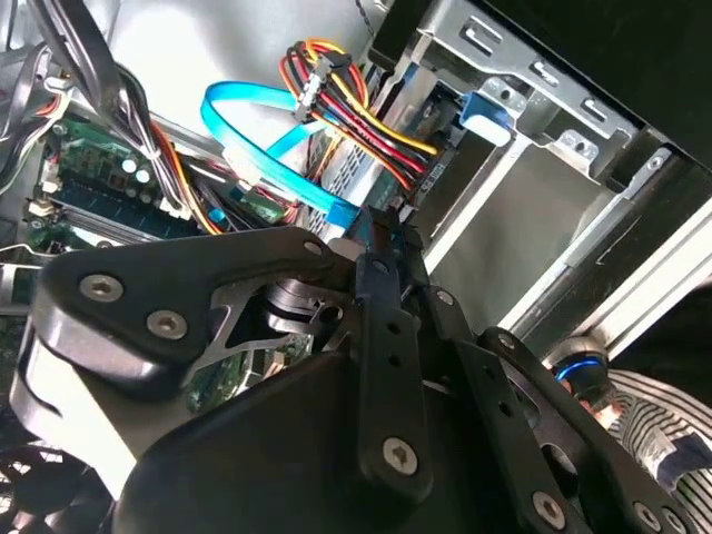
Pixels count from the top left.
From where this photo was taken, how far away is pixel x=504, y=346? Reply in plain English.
Roughly 0.116 metres.
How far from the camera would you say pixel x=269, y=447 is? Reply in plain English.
Pixel x=269, y=447 sits about 0.064 metres away.
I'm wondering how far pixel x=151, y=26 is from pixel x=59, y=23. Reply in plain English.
About 0.125 metres.
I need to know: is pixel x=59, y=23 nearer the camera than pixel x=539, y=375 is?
nope
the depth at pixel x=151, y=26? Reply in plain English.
About 0.256 metres from the camera.
